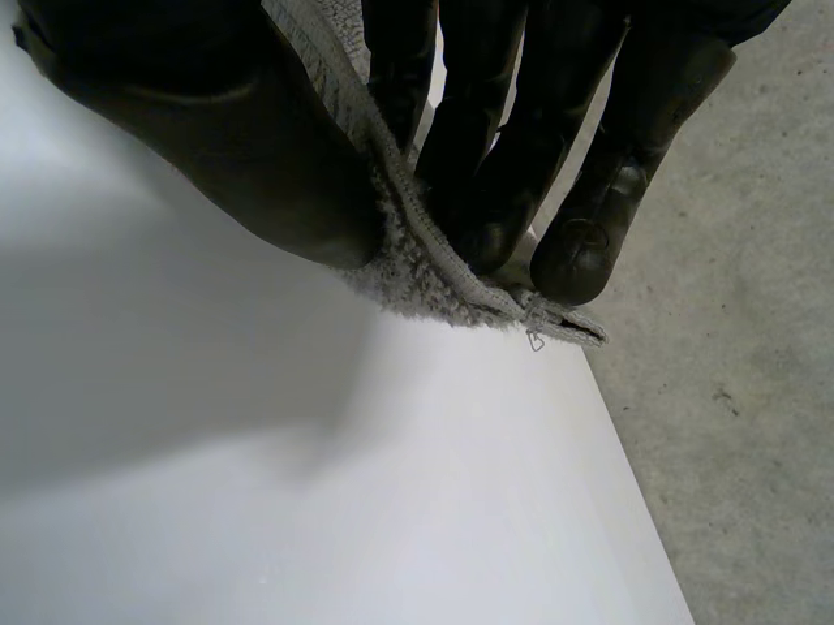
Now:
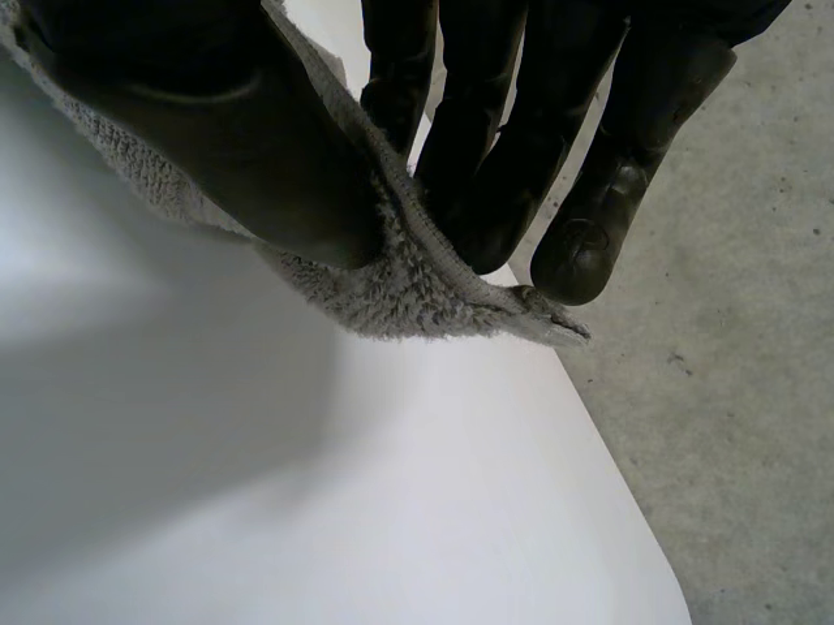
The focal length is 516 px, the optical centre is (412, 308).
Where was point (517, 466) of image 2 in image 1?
[554, 490]
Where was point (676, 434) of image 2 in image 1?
[714, 476]
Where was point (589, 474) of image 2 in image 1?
[619, 507]
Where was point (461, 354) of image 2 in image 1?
[505, 362]
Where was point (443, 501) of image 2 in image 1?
[481, 519]
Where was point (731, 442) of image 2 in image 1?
[775, 492]
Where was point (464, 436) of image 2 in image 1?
[505, 450]
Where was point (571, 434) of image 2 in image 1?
[604, 462]
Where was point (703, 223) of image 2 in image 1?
[769, 255]
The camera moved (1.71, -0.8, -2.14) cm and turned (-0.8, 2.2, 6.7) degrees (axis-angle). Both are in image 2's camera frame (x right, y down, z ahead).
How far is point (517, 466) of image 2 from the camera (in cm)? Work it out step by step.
Same point in image 1: (554, 490)
Lens distortion: small
Corrected for the turn = (554, 490) rotated by (0.8, -2.2, -6.7) degrees = (552, 464)
Parallax in x = 552 − 517 = 35 px
Pixels from centre = 552 − 412 = 140 px
Depth = (focal length × move right − pixels from centre × move ahead) ÷ parallax = (516 × 1.71 − 140 × (-2.14)) ÷ 35 = (882.36 − (-299.6)) ÷ 35 = 1181.96 ÷ 35 = 33.8 cm
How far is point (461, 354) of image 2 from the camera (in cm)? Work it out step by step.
Same point in image 1: (505, 362)
Lens distortion: small
Corrected for the turn = (505, 362) rotated by (0.8, -2.2, -6.7) degrees = (490, 344)
Parallax in x = 490 − 461 = 29 px
Pixels from centre = 490 − 412 = 78 px
Depth = (focal length × move right − pixels from centre × move ahead) ÷ parallax = (516 × 1.71 − 78 × (-2.14)) ÷ 29 = (882.36 − (-166.92)) ÷ 29 = 1049.28 ÷ 29 = 36.2 cm
